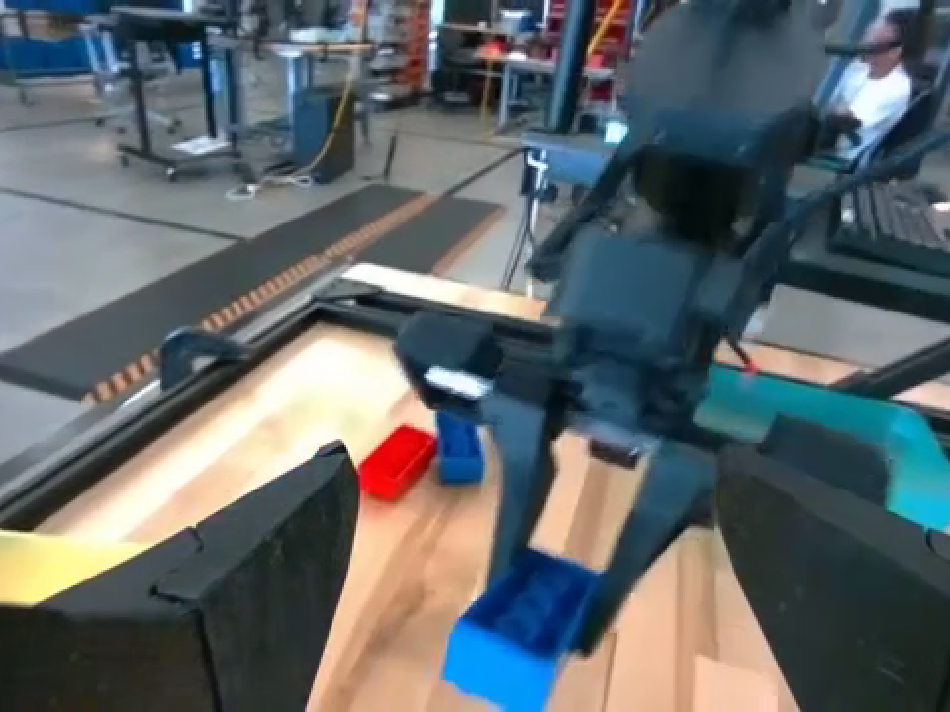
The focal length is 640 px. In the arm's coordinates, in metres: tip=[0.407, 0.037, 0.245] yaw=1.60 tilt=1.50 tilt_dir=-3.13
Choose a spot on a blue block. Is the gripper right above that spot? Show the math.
Blue block: at (513, 633)
Where the gripper would land: below the image
Gap right in the image ~ 0.010 m
Gap up in the image ~ 0.050 m
Image right, in the arm's axes = (cos(yaw), sin(yaw)) = (cos(1.60), sin(1.60)) = (-0.029, 1.000)
Image up, in the arm's axes = (-sin(yaw), cos(yaw)) = (-1.000, -0.029)
Move = gap right * image right + gap up * image up = 0.010 * (-0.029, 1.000) + 0.050 * (-1.000, -0.029) = (-0.050, 0.009) m
New position = tip + move = (0.407, 0.037) + (-0.050, 0.009) = (0.357, 0.046) m
Length of the move = sqrt((-0.050)**2 + 0.009**2) = 0.051 m
Lined up (within 0.02 m)? 0.051 >= 0.02, so no
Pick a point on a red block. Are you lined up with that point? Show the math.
Red block: at (400, 457)
Where the gripper would land: below the image
Gap right in the image ~ -0.046 m
Gap up in the image ~ 0.306 m
Image right, in the arm's axes = (cos(yaw), sin(yaw)) = (cos(1.60), sin(1.60)) = (-0.029, 1.000)
Image up, in the arm's axes = (-sin(yaw), cos(yaw)) = (-1.000, -0.029)
Move = gap right * image right + gap up * image up = -0.046 * (-0.029, 1.000) + 0.306 * (-1.000, -0.029) = (-0.305, -0.055) m
New position = tip + move = (0.407, 0.037) + (-0.305, -0.055) = (0.102, -0.018) m
Length of the move = sqrt((-0.305)**2 + (-0.055)**2) = 0.310 m
Lined up (within 0.02 m)? 0.310 >= 0.02, so no
